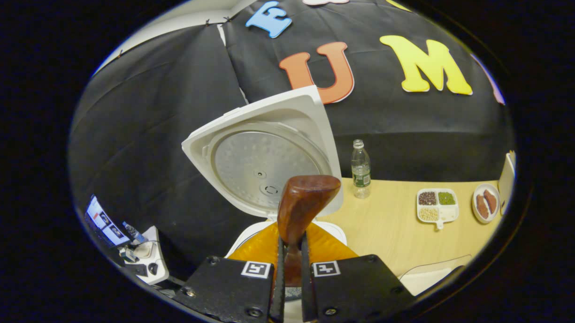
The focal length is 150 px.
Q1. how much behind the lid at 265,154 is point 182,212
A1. Something like 0.595 m.

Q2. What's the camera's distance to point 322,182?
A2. About 0.081 m.

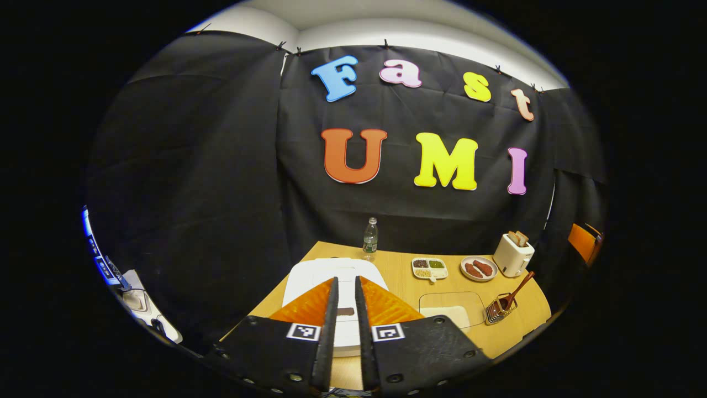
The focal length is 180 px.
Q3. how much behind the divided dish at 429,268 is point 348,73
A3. Something like 0.099 m.

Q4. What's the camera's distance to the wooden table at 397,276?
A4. About 0.570 m.

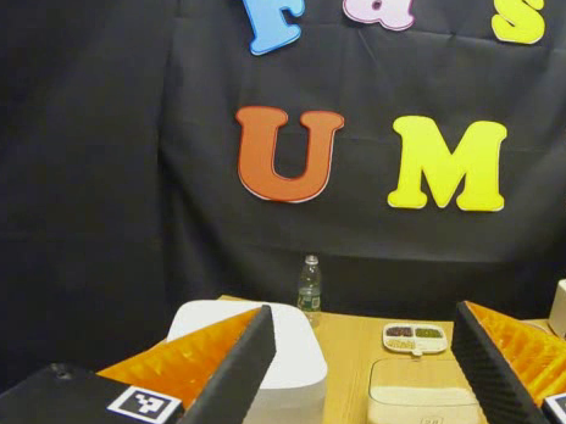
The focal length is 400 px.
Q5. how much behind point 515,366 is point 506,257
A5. Something like 0.838 m.

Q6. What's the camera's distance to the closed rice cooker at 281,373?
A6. About 0.456 m.

